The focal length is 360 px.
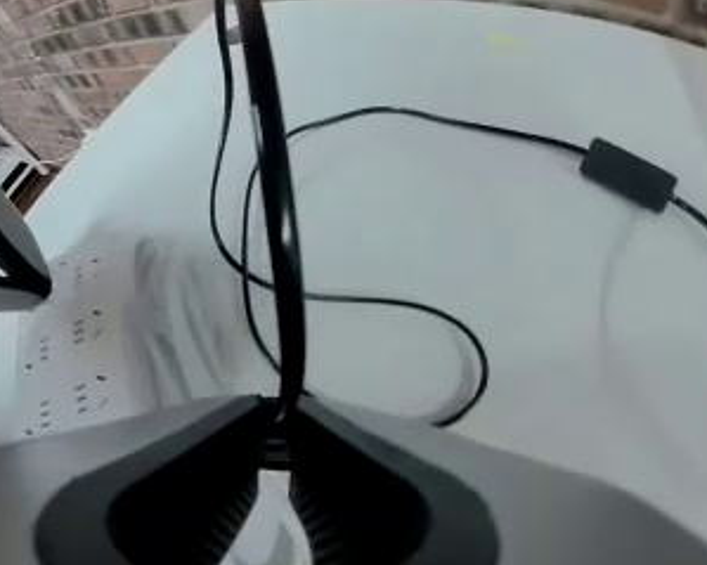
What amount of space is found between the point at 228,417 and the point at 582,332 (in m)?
0.18

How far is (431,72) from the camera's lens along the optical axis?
278 mm

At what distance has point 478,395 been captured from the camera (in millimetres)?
173

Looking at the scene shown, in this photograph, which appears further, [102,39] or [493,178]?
[102,39]

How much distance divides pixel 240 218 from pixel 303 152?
0.235ft

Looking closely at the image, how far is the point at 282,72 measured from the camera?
0.999 feet

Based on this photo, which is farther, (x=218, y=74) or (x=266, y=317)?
(x=218, y=74)

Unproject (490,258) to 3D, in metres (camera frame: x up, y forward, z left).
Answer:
(0.012, 0.203, -0.078)

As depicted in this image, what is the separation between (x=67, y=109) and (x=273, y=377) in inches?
47.81

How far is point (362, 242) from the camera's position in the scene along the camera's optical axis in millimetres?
216

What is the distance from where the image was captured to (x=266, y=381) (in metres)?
0.18

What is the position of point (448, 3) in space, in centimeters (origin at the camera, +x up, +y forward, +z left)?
(30.4, 32.8, -12.0)

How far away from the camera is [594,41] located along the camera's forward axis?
0.28 m

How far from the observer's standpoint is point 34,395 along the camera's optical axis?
0.16 meters

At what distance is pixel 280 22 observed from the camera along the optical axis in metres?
0.35

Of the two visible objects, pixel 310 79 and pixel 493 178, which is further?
pixel 310 79

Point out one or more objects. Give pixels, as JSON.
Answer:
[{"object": "inline switch", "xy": [627, 178]}]

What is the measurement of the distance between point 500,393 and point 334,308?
3.75 inches
